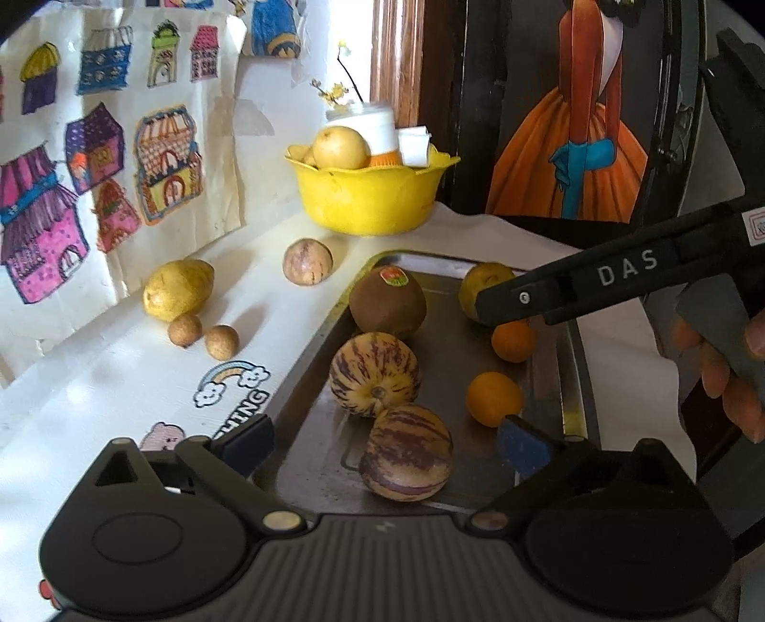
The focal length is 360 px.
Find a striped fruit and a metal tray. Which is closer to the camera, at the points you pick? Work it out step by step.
Striped fruit: pixel (307, 262), depth: about 31.8 cm
Metal tray: pixel (569, 378), depth: about 23.9 cm
Compare the depths: 23.9 < 31.8
Closer: metal tray
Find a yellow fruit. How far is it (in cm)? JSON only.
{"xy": [178, 288], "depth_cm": 25.6}
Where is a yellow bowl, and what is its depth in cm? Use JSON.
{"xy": [368, 196], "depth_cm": 35.9}
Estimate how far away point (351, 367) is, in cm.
19.2
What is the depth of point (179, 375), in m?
0.23
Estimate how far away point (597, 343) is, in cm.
28.5
